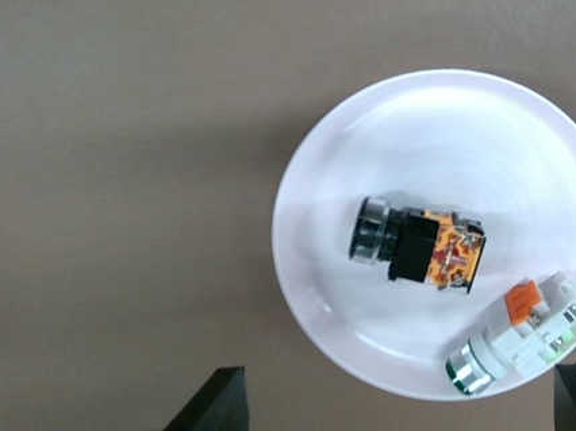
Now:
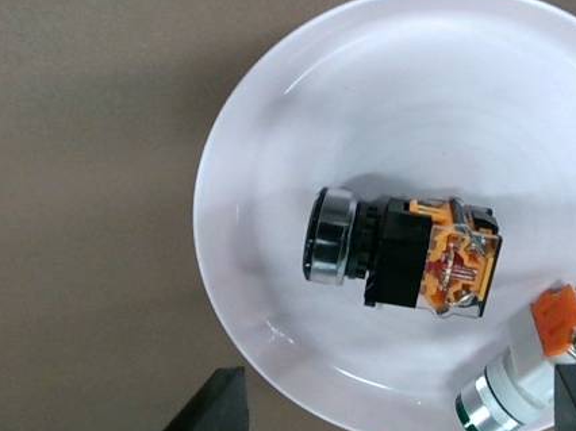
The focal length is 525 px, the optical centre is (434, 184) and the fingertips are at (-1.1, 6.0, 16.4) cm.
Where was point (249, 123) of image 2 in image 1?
[318, 151]
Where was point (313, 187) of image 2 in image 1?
[358, 196]
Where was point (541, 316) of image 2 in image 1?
[511, 301]
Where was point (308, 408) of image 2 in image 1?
[336, 361]
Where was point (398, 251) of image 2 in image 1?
[415, 243]
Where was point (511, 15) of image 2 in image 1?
[501, 91]
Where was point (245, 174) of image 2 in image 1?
[311, 186]
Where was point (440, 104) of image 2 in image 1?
[449, 146]
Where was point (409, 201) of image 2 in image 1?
[424, 211]
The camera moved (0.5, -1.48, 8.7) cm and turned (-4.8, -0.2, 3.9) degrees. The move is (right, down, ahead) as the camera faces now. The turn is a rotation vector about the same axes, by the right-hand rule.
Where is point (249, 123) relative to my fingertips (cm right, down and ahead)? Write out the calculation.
Same point in image 1: (318, 151)
Lens distortion: small
With the camera's turn undone = (318, 151) rotated by (4.8, 0.2, -3.9) degrees = (315, 115)
Disparity in x = 315 − 249 = 66 px
Pixels from centre = 315 − 434 = -119 px
Depth = (focal length × move right − pixels from centre × move ahead) ÷ disparity = (525 × 0.5 − (-119) × 8.7) ÷ 66 = (262.5 − (-1035.3)) ÷ 66 = 1297.8 ÷ 66 = 19.7 cm
Right of the camera = (x − centre x) × depth ÷ focal length = (249 − 434) × 19.7 ÷ 525 = -6.9 cm
Down from the camera = (y − centre y) × depth ÷ focal length = (123 − 184) × 19.7 ÷ 525 = -2.3 cm
Offset = (right, down, depth) − fingertips = (-6.9, -2.3, 19.7) − (-1.1, 6.0, 16.4) = (-5.8, -8.3, 3.3) cm
Between the fingers? no
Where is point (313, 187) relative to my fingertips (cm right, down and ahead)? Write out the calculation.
Same point in image 1: (358, 196)
Lens distortion: small
With the camera's turn undone = (358, 196) rotated by (4.8, 0.2, -3.9) degrees = (359, 157)
Disparity in x = 359 − 313 = 46 px
Pixels from centre = 359 − 434 = -75 px
Depth = (focal length × move right − pixels from centre × move ahead) ÷ disparity = (525 × 0.5 − (-75) × 8.7) ÷ 46 = (262.5 − (-652.5)) ÷ 46 = 915 ÷ 46 = 19.9 cm
Right of the camera = (x − centre x) × depth ÷ focal length = (313 − 434) × 19.9 ÷ 525 = -4.6 cm
Down from the camera = (y − centre y) × depth ÷ focal length = (187 − 184) × 19.9 ÷ 525 = 0.1 cm
Offset = (right, down, depth) − fingertips = (-4.6, 0.1, 19.9) − (-1.1, 6.0, 16.4) = (-3.5, -5.9, 3.5) cm
Between the fingers? no
